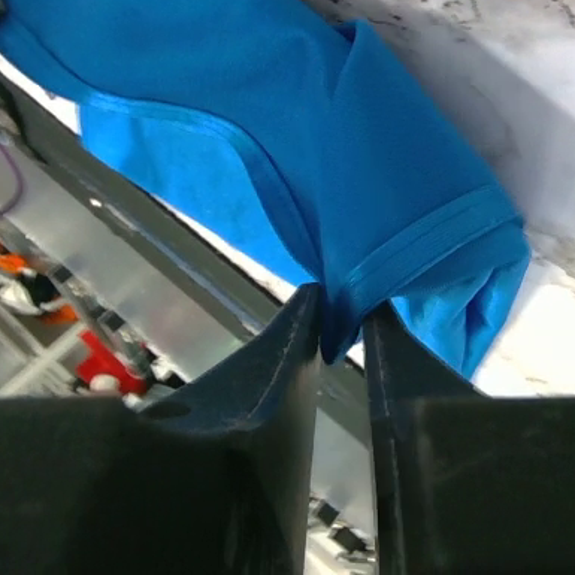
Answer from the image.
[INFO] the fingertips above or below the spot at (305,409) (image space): above
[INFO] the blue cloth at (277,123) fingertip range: 5.9 cm
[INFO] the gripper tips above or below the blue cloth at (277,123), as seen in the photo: below
